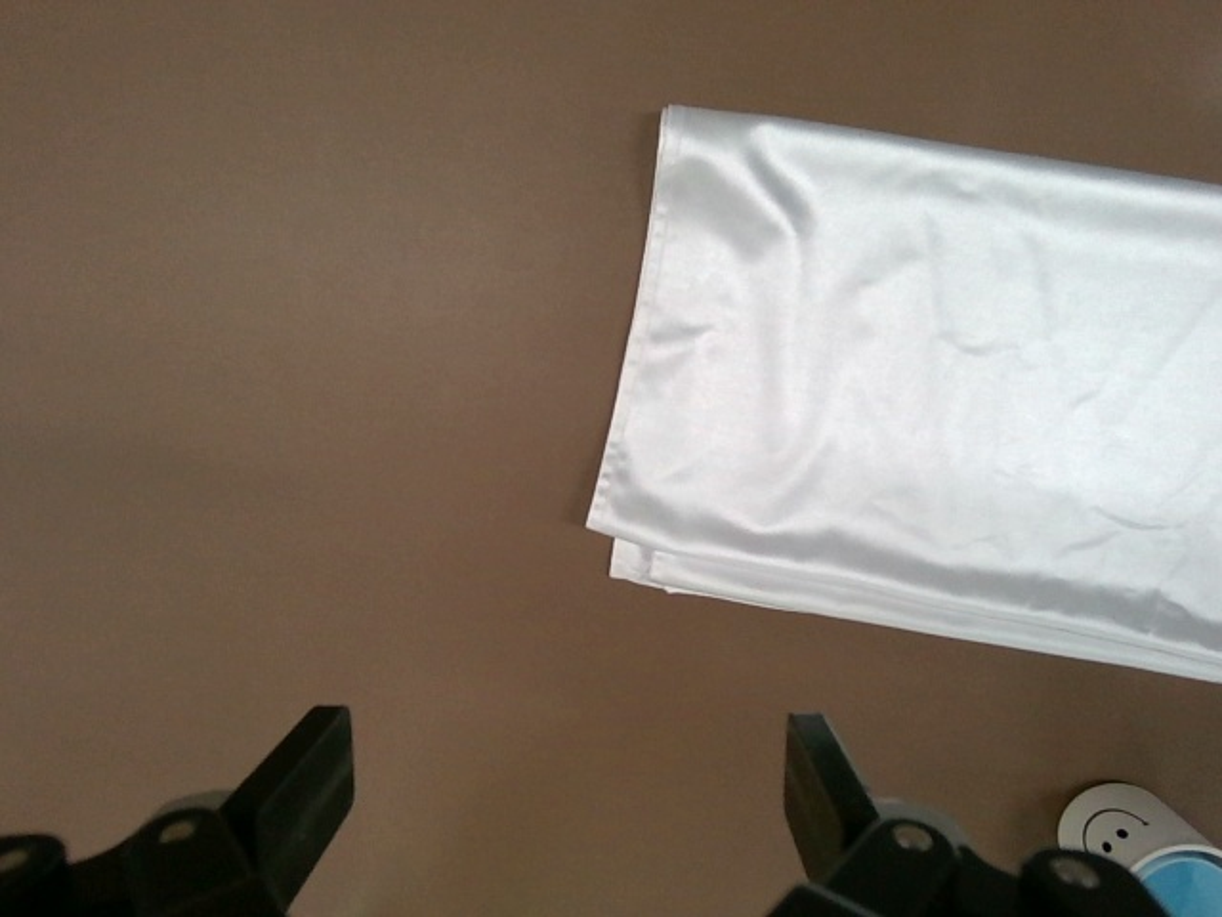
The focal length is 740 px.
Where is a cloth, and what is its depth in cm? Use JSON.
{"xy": [919, 402], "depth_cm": 55.1}
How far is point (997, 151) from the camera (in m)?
0.524
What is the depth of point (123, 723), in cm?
62.7
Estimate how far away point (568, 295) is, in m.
0.556
